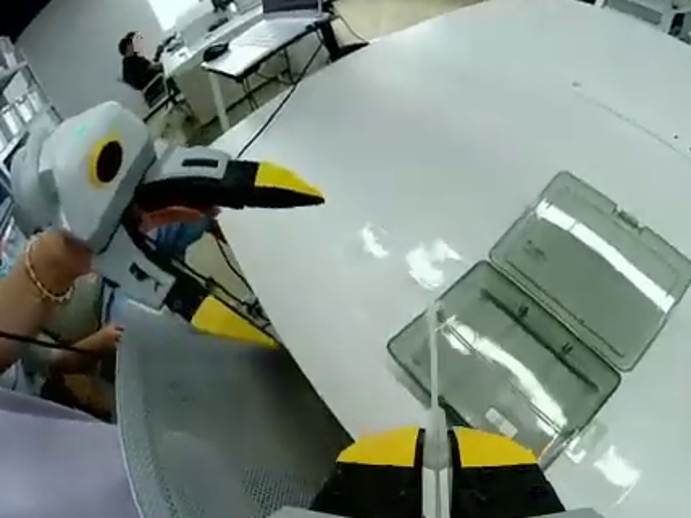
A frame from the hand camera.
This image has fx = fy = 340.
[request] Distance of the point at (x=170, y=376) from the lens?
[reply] about 266 millimetres
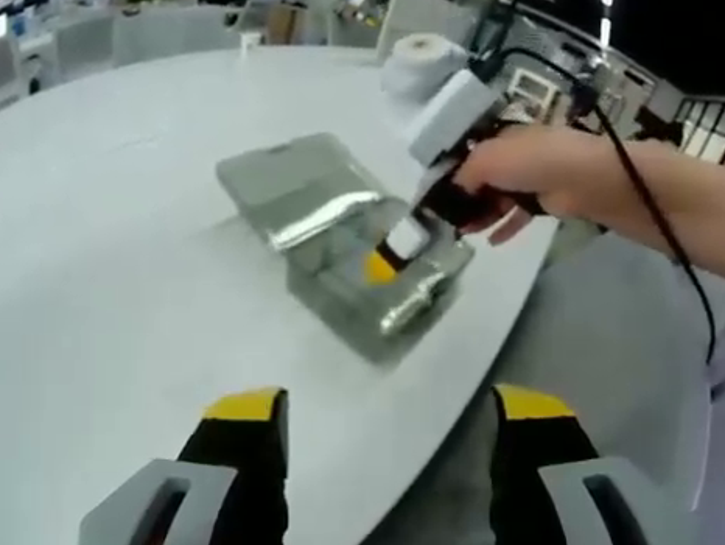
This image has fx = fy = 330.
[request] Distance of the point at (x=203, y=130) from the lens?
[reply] about 481 millimetres
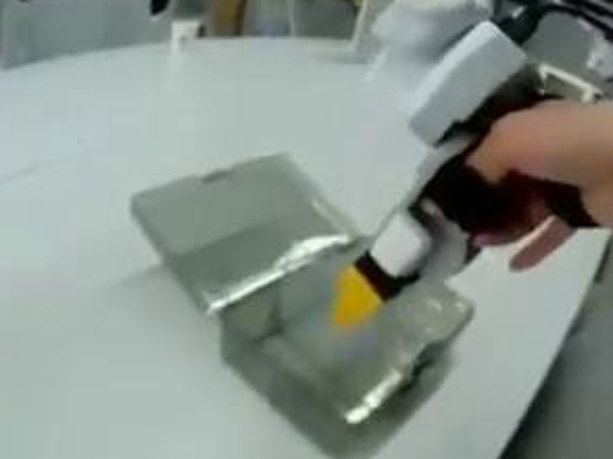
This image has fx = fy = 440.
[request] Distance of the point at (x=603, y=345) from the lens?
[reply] about 338 millimetres
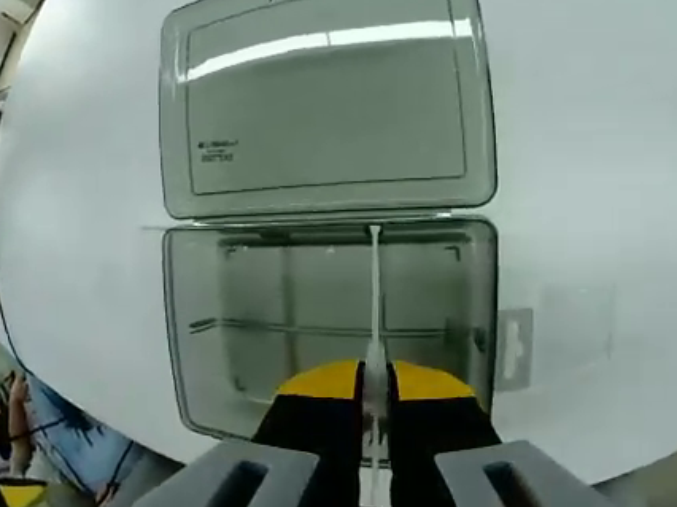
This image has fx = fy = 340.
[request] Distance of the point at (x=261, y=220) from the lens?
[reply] about 154 millimetres
